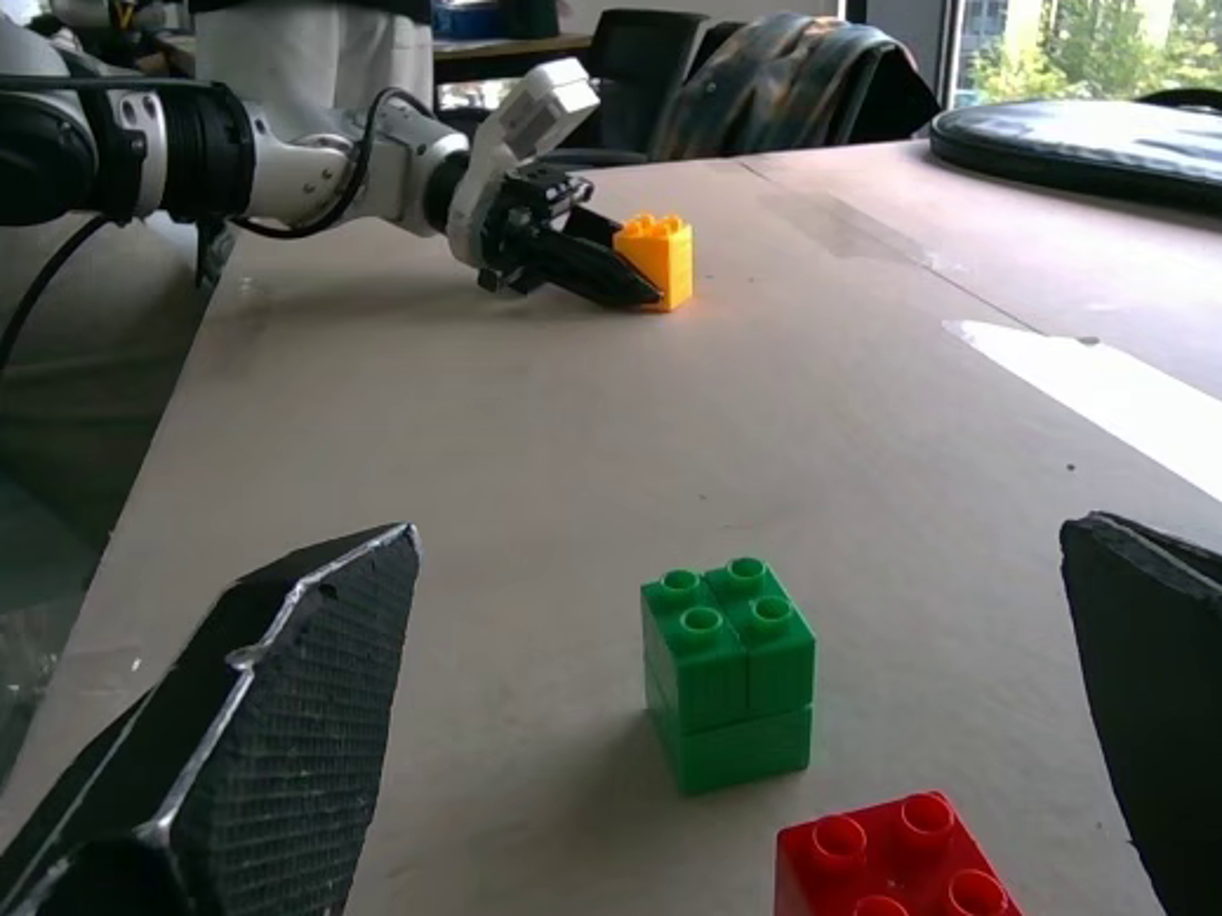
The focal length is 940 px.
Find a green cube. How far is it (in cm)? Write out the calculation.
Location: (768, 745)
Edge pixels: (656, 727), (806, 765)
Span in pixels = sqrt((806 - 656)**2 + (765 - 727)**2) = 155 px
Real span ~ 3.6 cm
Distance from the camera = focal length * real span / span in pixels = 940 * 3.6 / 155 = 21.8 cm
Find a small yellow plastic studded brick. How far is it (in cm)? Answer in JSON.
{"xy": [655, 243], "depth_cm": 46.5}
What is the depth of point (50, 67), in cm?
39.6
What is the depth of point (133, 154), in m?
0.409
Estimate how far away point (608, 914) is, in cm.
18.5
